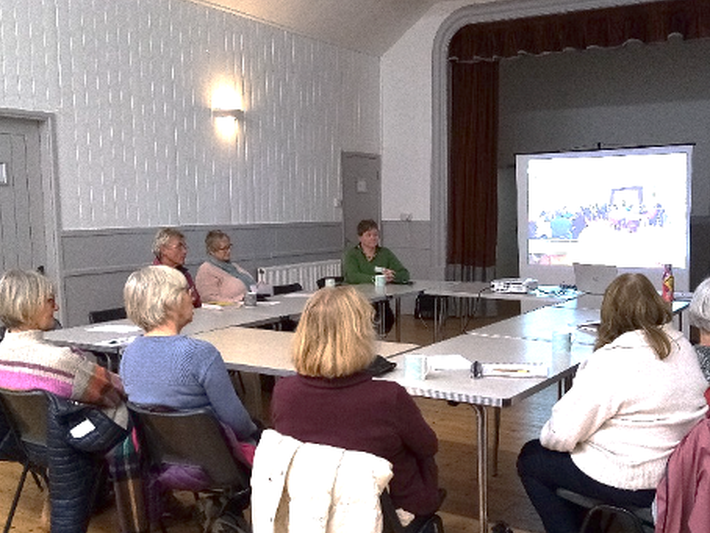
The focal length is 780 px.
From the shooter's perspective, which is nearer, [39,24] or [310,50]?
[39,24]

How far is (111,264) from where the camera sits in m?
6.17

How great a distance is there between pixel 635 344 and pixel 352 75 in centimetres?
691

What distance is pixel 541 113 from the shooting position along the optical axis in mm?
10725

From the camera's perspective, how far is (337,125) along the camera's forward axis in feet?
28.0

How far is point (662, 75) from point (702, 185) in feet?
4.89

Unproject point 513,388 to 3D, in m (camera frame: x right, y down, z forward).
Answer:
(0.53, 0.41, 2.58)

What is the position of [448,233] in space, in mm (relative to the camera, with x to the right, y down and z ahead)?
(1062, -373, 8855)

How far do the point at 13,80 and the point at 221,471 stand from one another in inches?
155

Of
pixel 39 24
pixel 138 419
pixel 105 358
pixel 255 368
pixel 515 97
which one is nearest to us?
pixel 138 419

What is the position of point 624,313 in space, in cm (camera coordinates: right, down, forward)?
(85, 15, 240)

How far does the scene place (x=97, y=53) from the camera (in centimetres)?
599

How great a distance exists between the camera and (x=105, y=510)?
11.2 ft

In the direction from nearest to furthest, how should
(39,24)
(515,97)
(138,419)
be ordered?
1. (138,419)
2. (39,24)
3. (515,97)

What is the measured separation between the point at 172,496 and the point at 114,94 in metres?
3.79

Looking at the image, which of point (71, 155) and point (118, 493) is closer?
point (118, 493)

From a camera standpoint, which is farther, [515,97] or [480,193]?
[515,97]

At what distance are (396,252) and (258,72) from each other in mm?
2751

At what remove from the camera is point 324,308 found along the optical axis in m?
2.20

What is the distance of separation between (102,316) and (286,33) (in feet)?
13.9

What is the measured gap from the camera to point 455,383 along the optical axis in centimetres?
267

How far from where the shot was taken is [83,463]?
269 centimetres

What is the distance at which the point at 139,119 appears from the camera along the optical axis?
20.9 ft
